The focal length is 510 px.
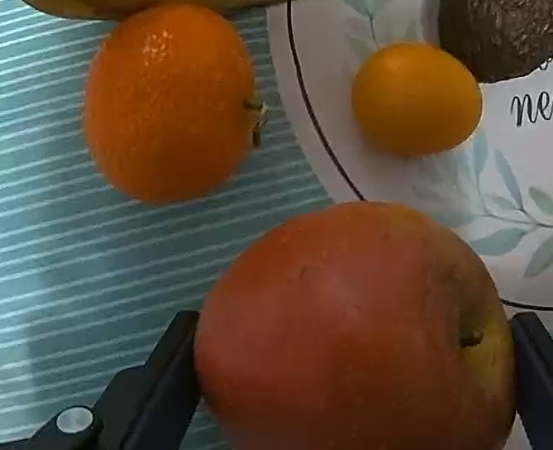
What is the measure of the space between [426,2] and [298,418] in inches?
5.57

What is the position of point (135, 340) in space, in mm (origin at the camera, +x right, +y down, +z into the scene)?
(-37, 30, 127)

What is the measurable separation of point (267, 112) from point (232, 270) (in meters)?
0.06

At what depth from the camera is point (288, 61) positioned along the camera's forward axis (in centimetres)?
14.4

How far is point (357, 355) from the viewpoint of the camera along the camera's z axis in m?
0.08

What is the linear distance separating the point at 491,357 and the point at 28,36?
5.77 inches

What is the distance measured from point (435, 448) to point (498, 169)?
10.4 centimetres

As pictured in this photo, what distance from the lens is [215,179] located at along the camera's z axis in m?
0.11

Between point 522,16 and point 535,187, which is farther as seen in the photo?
point 535,187

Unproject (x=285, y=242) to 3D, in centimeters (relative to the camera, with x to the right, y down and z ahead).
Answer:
(0.2, 0.3, 9.3)

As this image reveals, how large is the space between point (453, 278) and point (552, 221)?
0.298 feet

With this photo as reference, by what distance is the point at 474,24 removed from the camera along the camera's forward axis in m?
0.12

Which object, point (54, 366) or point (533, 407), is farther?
point (54, 366)

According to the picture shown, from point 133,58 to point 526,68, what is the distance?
0.11 m

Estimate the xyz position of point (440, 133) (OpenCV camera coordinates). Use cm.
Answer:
(4.2, -2.4, 12.5)

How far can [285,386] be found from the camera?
79mm

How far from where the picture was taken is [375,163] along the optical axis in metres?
0.14

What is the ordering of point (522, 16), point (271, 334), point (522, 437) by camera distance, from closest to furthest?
1. point (271, 334)
2. point (522, 16)
3. point (522, 437)

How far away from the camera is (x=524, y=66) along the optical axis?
13.0 centimetres

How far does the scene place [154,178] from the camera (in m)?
0.10

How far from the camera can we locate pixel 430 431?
0.08 meters

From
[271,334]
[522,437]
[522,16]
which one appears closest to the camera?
[271,334]

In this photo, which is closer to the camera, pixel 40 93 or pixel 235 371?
pixel 235 371
